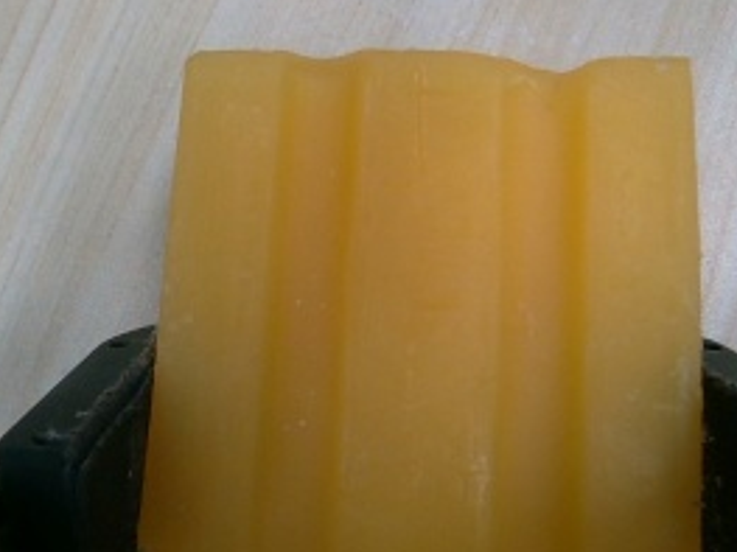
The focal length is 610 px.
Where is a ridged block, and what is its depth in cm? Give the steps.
Position in the image: (430, 365)
Edge pixels: (158, 354), (699, 354)
Size in the image = 699 - 158 = 541 px
True size ≈ 6.4 cm
Depth = focal length × true size / size in the image = 610 × 6.4 / 541 = 7.2 cm
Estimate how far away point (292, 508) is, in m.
0.069
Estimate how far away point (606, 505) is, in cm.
6.9
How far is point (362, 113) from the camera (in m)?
0.074
